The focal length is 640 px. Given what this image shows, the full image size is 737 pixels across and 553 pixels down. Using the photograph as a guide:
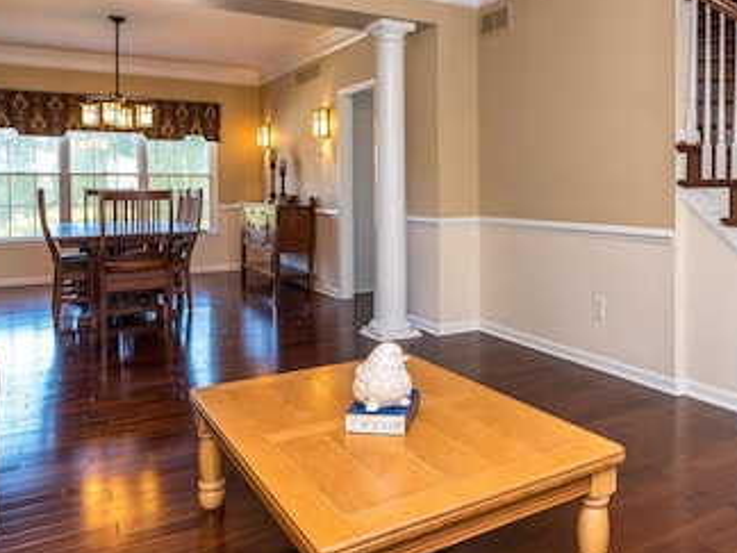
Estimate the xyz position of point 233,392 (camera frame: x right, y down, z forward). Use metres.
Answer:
(-0.44, 0.37, 2.29)

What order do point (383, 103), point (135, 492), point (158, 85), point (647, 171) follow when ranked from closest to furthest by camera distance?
point (135, 492) < point (647, 171) < point (383, 103) < point (158, 85)

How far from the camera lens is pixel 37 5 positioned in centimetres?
548

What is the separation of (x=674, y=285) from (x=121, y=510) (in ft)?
8.87

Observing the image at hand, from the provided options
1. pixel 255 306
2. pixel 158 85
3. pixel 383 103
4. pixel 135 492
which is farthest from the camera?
pixel 158 85

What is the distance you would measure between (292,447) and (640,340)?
243 centimetres

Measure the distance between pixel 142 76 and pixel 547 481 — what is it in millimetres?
7525

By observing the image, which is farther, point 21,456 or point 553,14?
point 553,14

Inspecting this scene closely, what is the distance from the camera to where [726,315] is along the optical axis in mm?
3057

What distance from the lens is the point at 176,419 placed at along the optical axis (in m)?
3.25

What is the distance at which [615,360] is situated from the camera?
3692 mm

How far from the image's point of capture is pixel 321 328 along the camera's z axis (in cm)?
508

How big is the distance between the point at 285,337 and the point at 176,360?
819mm

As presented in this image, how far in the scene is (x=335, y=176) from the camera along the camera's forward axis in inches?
251

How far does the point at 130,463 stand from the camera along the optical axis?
9.20ft

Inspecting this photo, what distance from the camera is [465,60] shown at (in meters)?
4.60

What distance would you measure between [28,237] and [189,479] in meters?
5.96

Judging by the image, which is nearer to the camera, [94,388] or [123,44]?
[94,388]

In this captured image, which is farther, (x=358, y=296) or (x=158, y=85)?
(x=158, y=85)

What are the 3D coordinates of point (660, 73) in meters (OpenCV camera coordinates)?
(1.59, -1.09, 3.18)

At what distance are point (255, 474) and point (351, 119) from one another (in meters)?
4.95

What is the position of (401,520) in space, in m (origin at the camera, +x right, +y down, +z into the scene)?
(0.08, 0.50, 1.42)

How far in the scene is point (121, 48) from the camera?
7170mm
